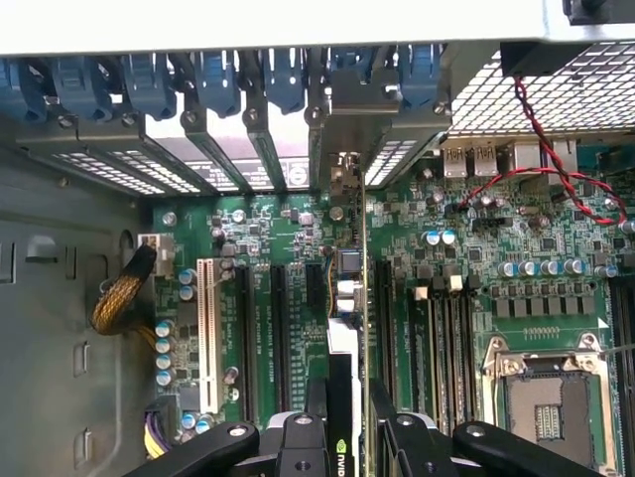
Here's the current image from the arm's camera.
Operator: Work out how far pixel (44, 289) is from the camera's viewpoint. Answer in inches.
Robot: Roughly 5.9 inches from the viewpoint.
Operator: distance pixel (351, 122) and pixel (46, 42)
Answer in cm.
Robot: My estimate is 8.4 centimetres.
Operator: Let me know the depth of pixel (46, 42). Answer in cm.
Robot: I'd estimate 8.5 centimetres.
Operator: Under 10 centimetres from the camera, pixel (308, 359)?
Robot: no
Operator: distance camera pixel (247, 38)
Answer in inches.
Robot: The depth is 3.4 inches.
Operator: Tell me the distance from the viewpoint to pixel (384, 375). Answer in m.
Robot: It's about 0.229 metres away.
